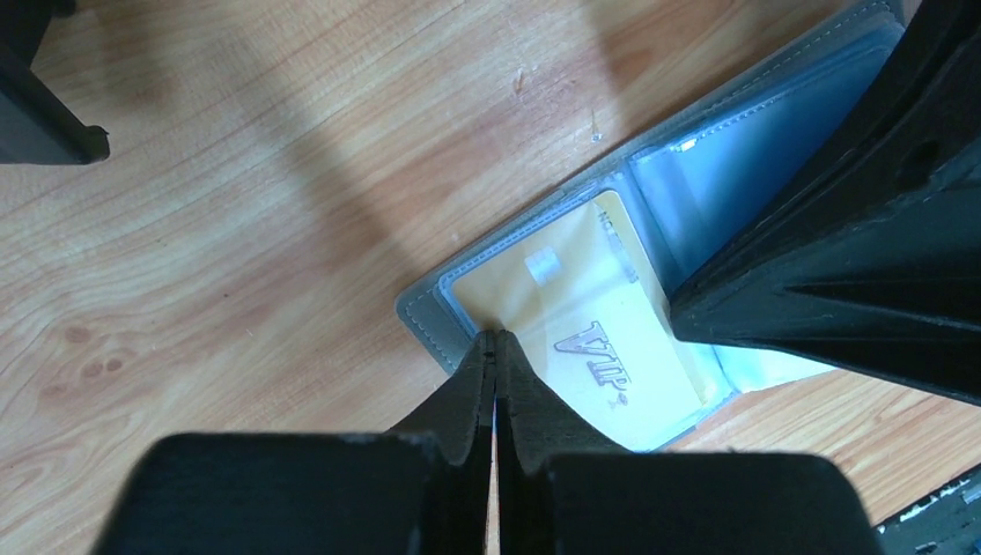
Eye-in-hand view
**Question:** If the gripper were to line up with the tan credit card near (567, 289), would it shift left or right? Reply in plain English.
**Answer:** Right, no doubt.

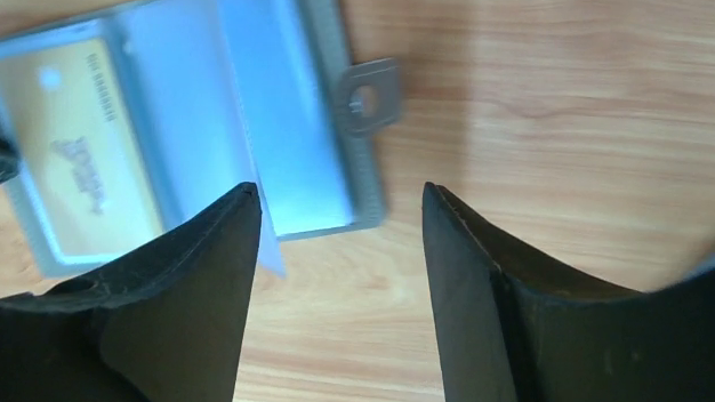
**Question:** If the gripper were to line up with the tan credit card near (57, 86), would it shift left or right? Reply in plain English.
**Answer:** Left, no doubt.

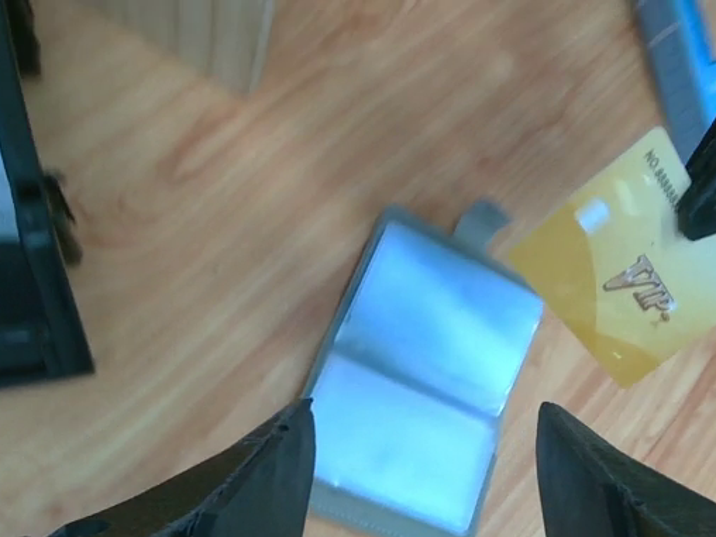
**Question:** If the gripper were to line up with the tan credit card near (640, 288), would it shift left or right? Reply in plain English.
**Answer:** Right, no doubt.

